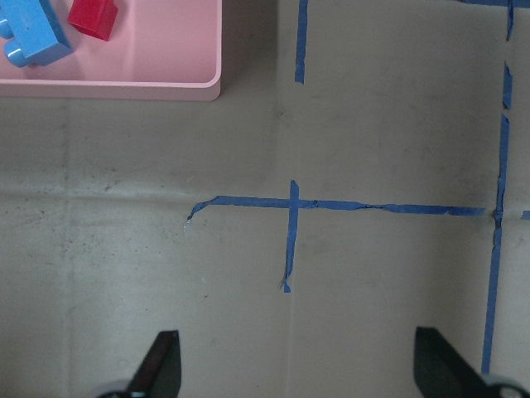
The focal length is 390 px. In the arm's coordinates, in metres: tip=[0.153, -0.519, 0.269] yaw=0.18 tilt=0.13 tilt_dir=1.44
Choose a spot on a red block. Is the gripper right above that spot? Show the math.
Red block: at (93, 16)
Spot straight below the gripper: (268, 253)
Offset right in the picture ≈ -0.170 m
Offset up in the picture ≈ 0.244 m
Picture right, in the arm's axes = (cos(yaw), sin(yaw)) = (cos(0.18), sin(0.18)) = (0.984, 0.179)
Picture up, in the arm's axes = (-sin(yaw), cos(yaw)) = (-0.179, 0.984)
Move = offset right × picture right + offset up × picture up = -0.170 × (0.984, 0.179) + 0.244 × (-0.179, 0.984) = (-0.211, 0.210) m
Target = tip + move = (0.153, -0.519) + (-0.211, 0.210) = (-0.058, -0.309) m
Length of the move = √((-0.211)² + 0.210²) = 0.298 m
Lined up (within 0.02 m)? 0.298 ≥ 0.02, so no
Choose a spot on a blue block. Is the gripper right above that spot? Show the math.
Blue block: at (39, 41)
Spot straight below the gripper: (268, 253)
Offset right in the picture ≈ -0.223 m
Offset up in the picture ≈ 0.221 m
Picture right, in the arm's axes = (cos(yaw), sin(yaw)) = (cos(0.18), sin(0.18)) = (0.984, 0.179)
Picture up, in the arm's axes = (-sin(yaw), cos(yaw)) = (-0.179, 0.984)
Move = offset right × picture right + offset up × picture up = -0.223 × (0.984, 0.179) + 0.221 × (-0.179, 0.984) = (-0.259, 0.178) m
Target = tip + move = (0.153, -0.519) + (-0.259, 0.178) = (-0.106, -0.341) m
Length of the move = √((-0.259)² + 0.178²) = 0.314 m
Lined up (within 0.02 m)? 0.314 ≥ 0.02, so no
